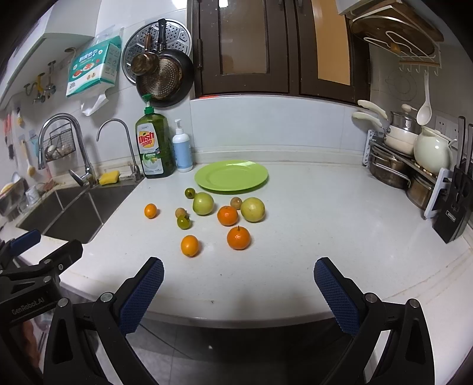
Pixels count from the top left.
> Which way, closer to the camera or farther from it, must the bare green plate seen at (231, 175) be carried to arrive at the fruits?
closer
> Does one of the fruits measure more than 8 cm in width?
no
